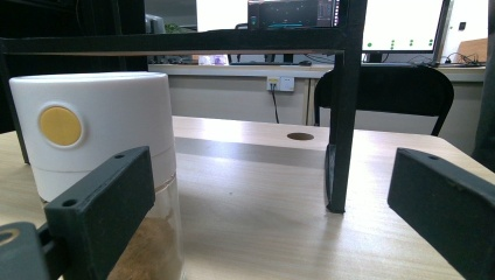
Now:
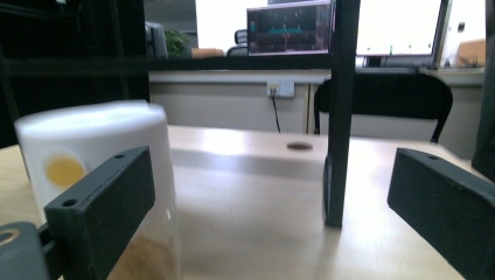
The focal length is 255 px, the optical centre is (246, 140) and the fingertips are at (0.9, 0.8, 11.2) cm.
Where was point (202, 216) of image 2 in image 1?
[203, 200]
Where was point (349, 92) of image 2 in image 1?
[355, 79]
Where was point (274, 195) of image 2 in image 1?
[275, 181]
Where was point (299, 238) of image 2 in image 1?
[301, 221]
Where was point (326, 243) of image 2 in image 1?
[328, 226]
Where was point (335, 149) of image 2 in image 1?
[338, 138]
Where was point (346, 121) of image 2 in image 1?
[350, 110]
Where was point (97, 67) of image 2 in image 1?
[96, 46]
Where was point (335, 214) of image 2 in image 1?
[338, 199]
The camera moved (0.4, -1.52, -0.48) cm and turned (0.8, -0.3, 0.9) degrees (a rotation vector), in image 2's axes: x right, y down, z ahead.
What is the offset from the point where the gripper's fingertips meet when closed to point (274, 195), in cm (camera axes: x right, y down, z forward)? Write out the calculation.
Same point in image 1: (275, 181)
Lens distortion: small
Corrected for the turn = (275, 181) rotated by (-0.8, 0.3, -0.9) degrees = (277, 184)
Parallax in y = 184 − 195 = -11 px
Pixels from centre = 184 − 140 = 44 px
Depth = (focal length × move down − pixels from centre × move ahead) ÷ parallax = (255 × (-1.52) − 44 × (-0.48)) ÷ (-11) = (-387.6 − (-21.12)) ÷ (-11) = -366.48 ÷ (-11) = 33.3 cm
Right of the camera = (x − centre x) × depth ÷ focal length = (274 − 246) × 33.3 ÷ 255 = 3.7 cm
Down from the camera = (y − centre y) × depth ÷ focal length = (195 − 140) × 33.3 ÷ 255 = 7.2 cm
Offset = (right, down, depth) − fingertips = (3.7, 7.2, 33.3) − (0.9, 0.8, 11.2) = (2.8, 6.4, 22.1) cm
If I closed now, would that point be between the fingertips? no
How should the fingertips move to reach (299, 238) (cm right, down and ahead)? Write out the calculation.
Same point in image 1: (301, 221)
Lens distortion: small
Corrected for the turn = (301, 221) rotated by (-0.8, 0.3, -0.9) degrees = (304, 224)
Parallax in y = 224 − 238 = -14 px
Pixels from centre = 224 − 140 = 84 px
Depth = (focal length × move down − pixels from centre × move ahead) ÷ parallax = (255 × (-1.52) − 84 × (-0.48)) ÷ (-14) = (-387.6 − (-40.32)) ÷ (-14) = -347.28 ÷ (-14) = 24.8 cm
Right of the camera = (x − centre x) × depth ÷ focal length = (299 − 246) × 24.8 ÷ 255 = 5.2 cm
Down from the camera = (y − centre y) × depth ÷ focal length = (238 − 140) × 24.8 ÷ 255 = 9.5 cm
Offset = (right, down, depth) − fingertips = (5.2, 9.5, 24.8) − (0.9, 0.8, 11.2) = (4.3, 8.7, 13.6) cm
If I closed now, would that point be between the fingertips? no
